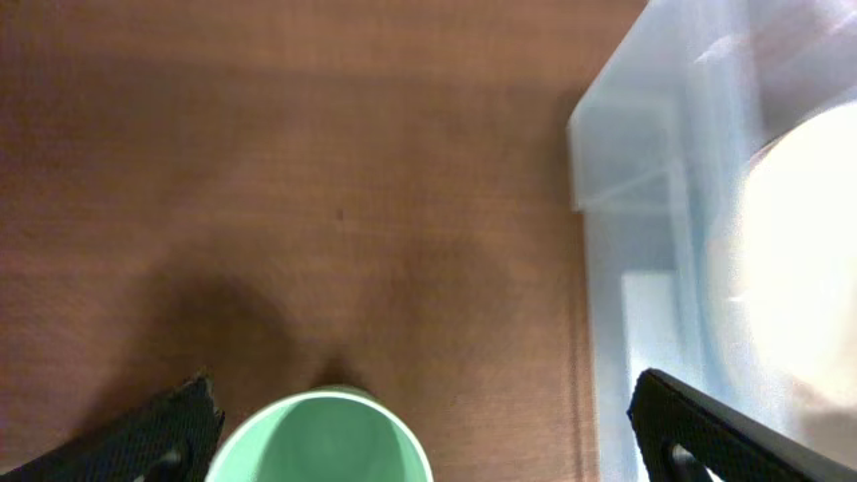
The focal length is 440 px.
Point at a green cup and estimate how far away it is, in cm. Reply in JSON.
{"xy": [323, 437], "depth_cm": 23.0}
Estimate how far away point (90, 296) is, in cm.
22.9
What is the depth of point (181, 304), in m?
0.234
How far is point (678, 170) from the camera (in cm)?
28.4
